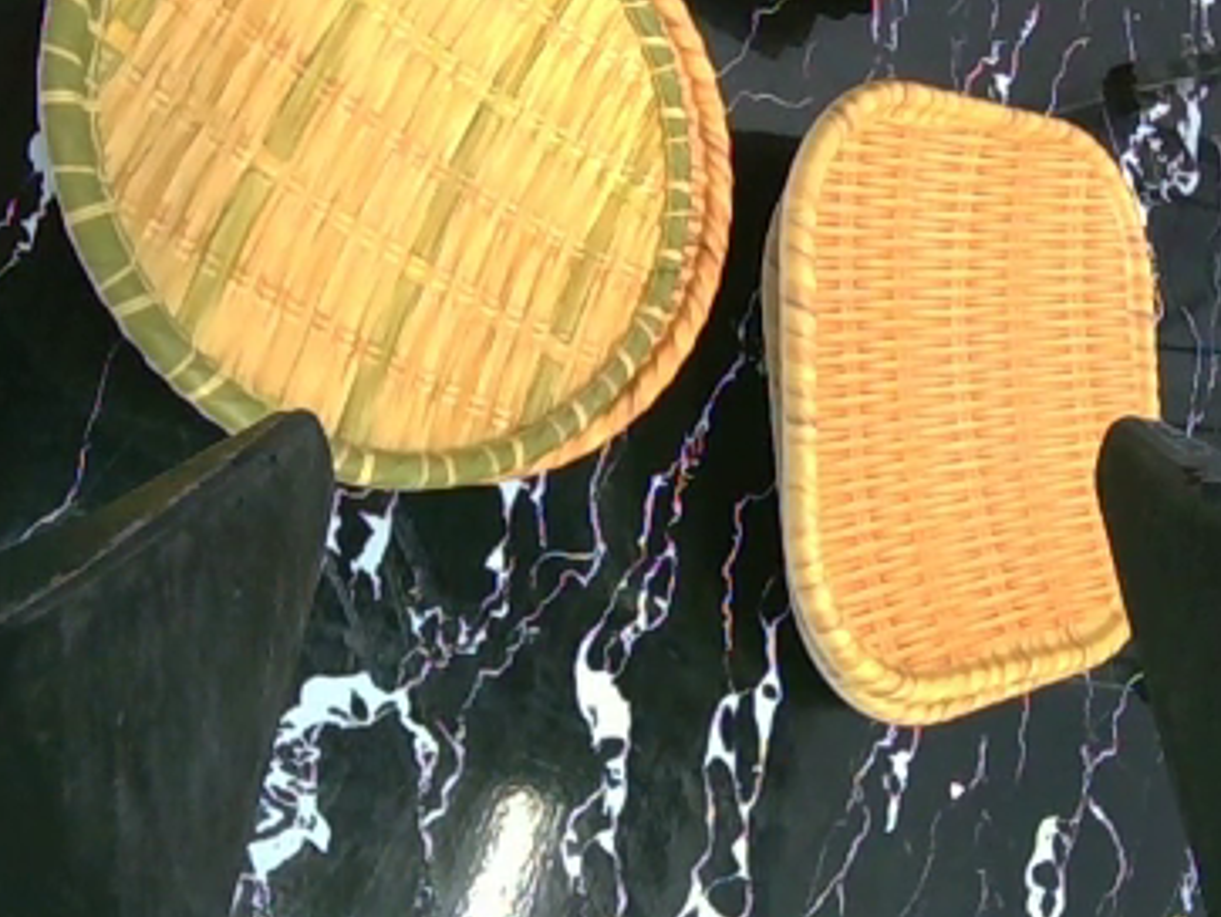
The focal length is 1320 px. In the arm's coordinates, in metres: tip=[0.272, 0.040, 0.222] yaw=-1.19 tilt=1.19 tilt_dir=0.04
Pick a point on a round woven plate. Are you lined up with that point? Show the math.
Round woven plate: pixel (386, 126)
Going straight down, the gripper lands at: (158, 478)
Gap right in the picture ~ 0.040 m
Gap up in the picture ~ 0.089 m
Picture right, in the arm's axes = (cos(yaw), sin(yaw)) = (cos(-1.19), sin(-1.19)) = (0.372, -0.928)
Picture up, in the arm's axes = (-sin(yaw), cos(yaw)) = (0.928, 0.372)
Move = gap right * picture right + gap up * picture up = 0.040 * (0.372, -0.928) + 0.089 * (0.928, 0.372) = (0.097, -0.004) m
New position = tip + move = (0.272, 0.040) + (0.097, -0.004) = (0.369, 0.036) m
Distance to move = sqrt(0.097**2 + (-0.004)**2) = 0.097 m
Lined up (within 0.02 m)? 0.097 >= 0.02, so no
